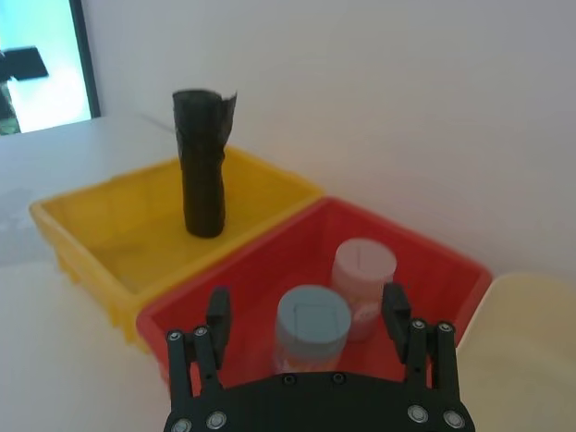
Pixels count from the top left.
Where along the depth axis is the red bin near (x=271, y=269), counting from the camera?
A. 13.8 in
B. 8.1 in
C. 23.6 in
A.
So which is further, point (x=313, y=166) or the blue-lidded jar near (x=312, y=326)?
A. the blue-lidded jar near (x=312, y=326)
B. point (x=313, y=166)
B.
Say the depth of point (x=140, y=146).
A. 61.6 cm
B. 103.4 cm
A.
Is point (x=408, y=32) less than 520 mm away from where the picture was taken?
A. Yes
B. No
A.
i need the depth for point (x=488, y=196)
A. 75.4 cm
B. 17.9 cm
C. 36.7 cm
C.
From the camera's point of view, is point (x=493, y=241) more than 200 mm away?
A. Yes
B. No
A.
